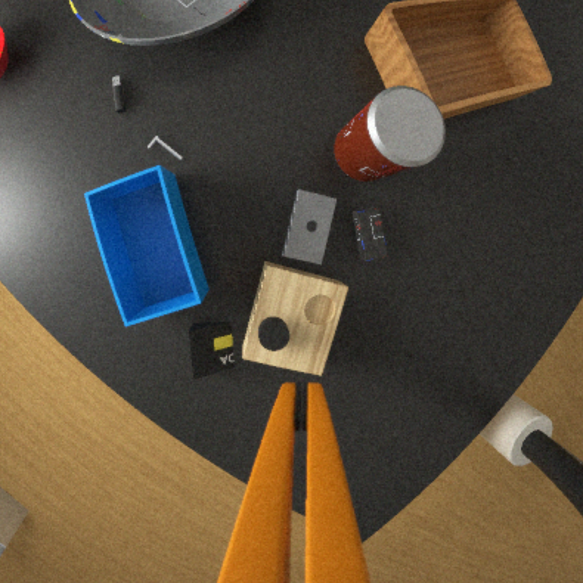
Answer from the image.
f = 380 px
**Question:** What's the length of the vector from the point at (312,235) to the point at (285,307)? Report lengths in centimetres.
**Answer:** 8 cm

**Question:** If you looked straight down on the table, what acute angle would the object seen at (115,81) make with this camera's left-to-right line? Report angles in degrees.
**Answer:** 77 degrees

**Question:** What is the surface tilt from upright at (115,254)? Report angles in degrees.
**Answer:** 0 degrees

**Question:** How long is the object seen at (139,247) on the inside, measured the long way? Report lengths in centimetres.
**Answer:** 12 cm

